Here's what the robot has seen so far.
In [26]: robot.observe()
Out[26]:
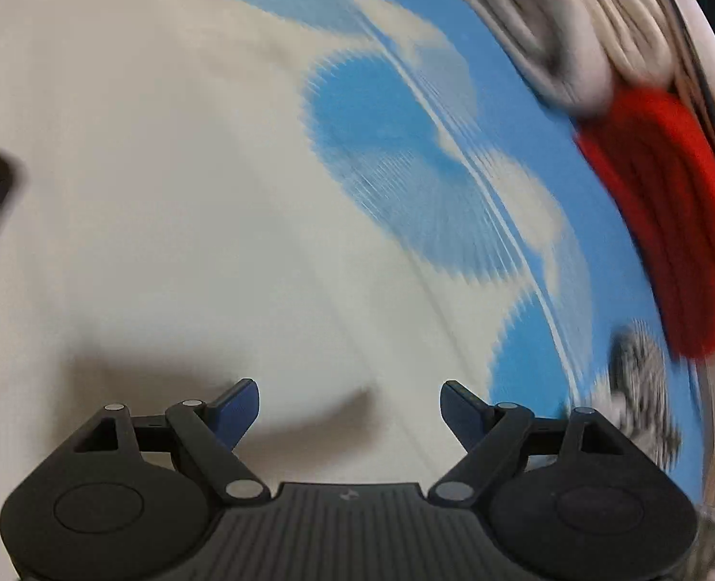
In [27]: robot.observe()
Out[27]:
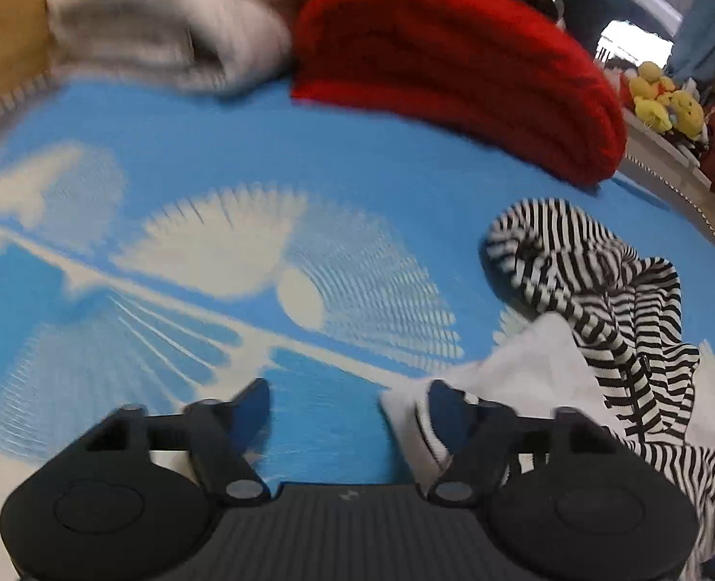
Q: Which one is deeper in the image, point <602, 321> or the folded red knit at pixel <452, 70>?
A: the folded red knit at pixel <452, 70>
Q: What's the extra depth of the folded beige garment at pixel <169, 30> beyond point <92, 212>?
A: approximately 13.6 cm
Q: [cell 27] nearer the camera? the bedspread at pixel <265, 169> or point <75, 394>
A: point <75, 394>
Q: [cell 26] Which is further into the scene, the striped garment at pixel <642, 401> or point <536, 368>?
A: the striped garment at pixel <642, 401>
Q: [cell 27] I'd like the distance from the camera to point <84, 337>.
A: approximately 18.3 cm
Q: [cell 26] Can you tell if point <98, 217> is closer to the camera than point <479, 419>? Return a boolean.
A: false
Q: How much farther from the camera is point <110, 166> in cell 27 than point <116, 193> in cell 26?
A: 13.2 cm
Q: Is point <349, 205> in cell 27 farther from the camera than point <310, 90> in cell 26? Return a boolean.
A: true
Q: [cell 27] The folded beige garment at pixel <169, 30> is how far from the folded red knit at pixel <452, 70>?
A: approximately 44.4 cm
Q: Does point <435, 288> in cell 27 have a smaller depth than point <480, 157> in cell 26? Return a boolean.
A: true
